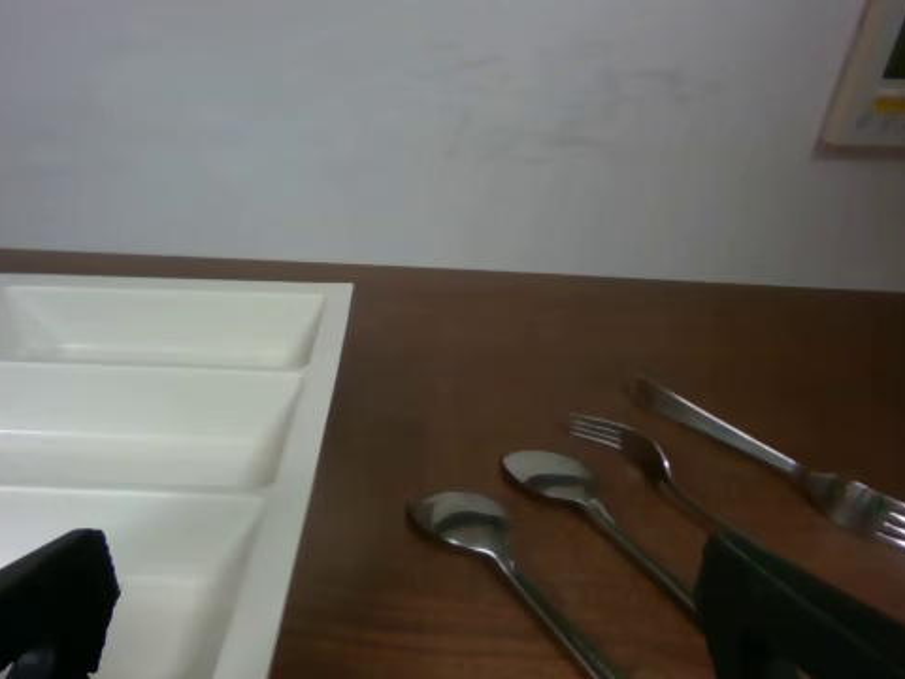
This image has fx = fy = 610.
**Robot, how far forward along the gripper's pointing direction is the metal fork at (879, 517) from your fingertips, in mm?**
191 millimeters forward.

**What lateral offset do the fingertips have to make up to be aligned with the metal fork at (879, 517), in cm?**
About 26.2 centimeters to the right.

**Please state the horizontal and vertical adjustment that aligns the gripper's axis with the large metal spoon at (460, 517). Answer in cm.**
The gripper should go 3.2 centimeters to the right and 15.2 centimeters down.

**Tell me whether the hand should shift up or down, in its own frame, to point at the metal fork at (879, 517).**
To aim directly at the metal fork at (879, 517), the end effector must shift, in its own frame, down.

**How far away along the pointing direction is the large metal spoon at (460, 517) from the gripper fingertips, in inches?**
Roughly 7.3 inches ahead of the tips.

